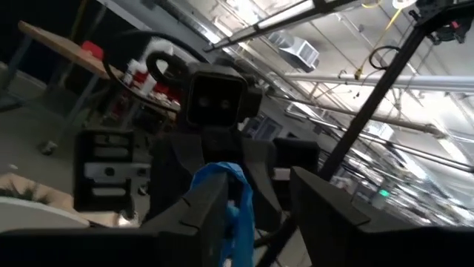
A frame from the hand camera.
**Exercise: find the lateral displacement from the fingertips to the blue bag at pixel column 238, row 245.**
From here, 1.0 centimeters to the left.

